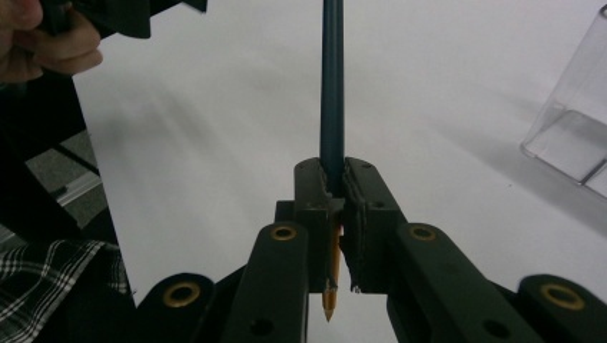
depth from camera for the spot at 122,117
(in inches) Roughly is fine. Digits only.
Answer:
13
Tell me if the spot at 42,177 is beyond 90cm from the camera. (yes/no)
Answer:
yes
